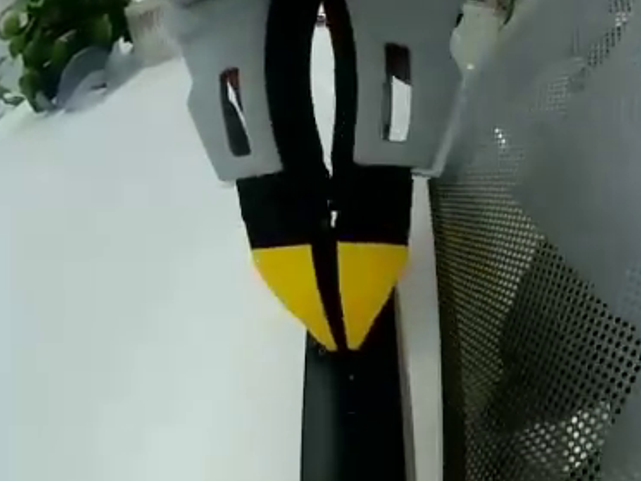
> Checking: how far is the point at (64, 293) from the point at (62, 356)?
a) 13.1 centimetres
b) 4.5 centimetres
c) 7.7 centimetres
b
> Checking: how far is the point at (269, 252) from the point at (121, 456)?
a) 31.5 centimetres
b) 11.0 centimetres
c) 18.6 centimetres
b
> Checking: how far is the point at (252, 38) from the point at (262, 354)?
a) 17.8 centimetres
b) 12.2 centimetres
b
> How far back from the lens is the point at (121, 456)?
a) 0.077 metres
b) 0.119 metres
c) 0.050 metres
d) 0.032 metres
b
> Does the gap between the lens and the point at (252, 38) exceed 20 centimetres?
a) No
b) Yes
a
